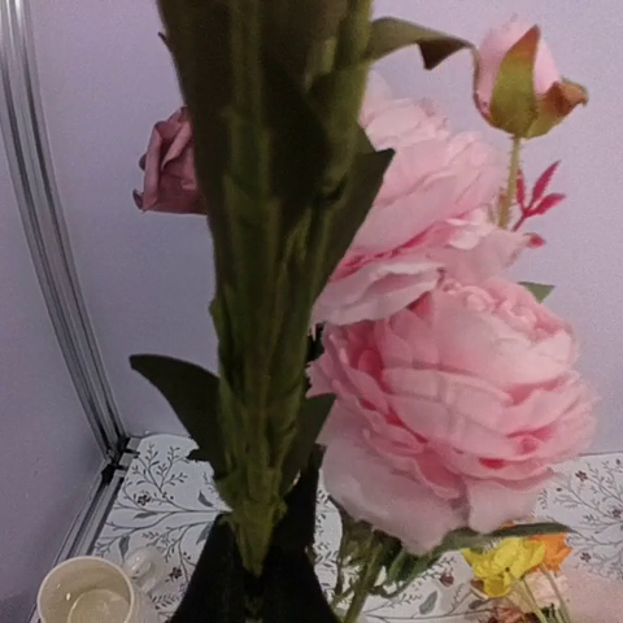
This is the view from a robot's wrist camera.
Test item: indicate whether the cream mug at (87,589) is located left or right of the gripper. left
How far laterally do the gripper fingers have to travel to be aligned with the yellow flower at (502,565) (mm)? 214mm right
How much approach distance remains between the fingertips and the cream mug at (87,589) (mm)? 134mm
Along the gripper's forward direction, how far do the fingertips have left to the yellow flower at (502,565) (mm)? 107mm
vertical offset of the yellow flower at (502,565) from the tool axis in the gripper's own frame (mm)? 238mm down
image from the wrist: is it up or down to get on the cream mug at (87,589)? down
